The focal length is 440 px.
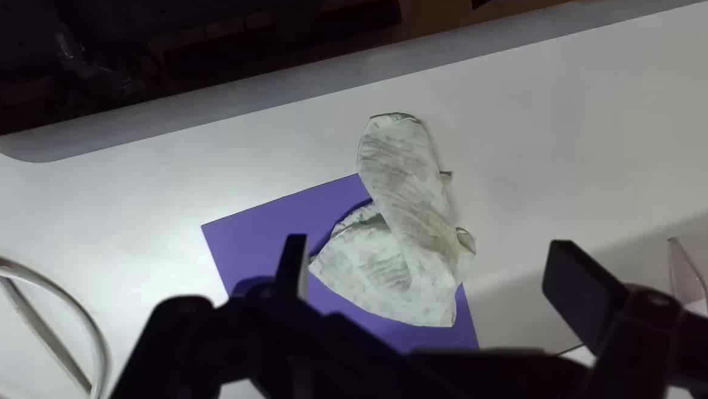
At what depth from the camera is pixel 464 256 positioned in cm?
48.2

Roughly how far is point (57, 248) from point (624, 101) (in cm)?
64.5

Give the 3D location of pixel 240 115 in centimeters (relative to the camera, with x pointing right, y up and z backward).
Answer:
(-11.6, 8.6, -45.1)

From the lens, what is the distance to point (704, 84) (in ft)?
1.799

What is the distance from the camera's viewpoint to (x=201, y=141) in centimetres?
44.6

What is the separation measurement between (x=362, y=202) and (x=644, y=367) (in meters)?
0.410

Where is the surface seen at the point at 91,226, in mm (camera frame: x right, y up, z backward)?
(-264, -27, -440)

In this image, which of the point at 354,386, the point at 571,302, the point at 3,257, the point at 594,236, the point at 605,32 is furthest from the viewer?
the point at 594,236

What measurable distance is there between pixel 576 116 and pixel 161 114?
0.460 metres

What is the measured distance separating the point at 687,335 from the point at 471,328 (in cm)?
45.8

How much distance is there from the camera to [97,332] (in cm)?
46.0

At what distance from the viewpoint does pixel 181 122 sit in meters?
0.441

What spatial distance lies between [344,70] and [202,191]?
19.3 cm

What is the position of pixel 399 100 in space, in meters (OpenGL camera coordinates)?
(0.049, 0.107, -0.479)

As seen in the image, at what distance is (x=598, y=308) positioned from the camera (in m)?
0.130

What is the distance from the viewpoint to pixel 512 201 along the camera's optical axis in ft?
1.729

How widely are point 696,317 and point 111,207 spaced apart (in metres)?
0.464

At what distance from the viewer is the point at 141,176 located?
17.35 inches

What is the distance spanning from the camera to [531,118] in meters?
0.512

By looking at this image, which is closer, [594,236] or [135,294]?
[135,294]

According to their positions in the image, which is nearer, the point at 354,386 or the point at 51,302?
the point at 354,386

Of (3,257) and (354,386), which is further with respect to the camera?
(3,257)

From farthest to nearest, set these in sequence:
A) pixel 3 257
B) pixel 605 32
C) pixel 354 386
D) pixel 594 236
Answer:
pixel 594 236 > pixel 605 32 > pixel 3 257 > pixel 354 386
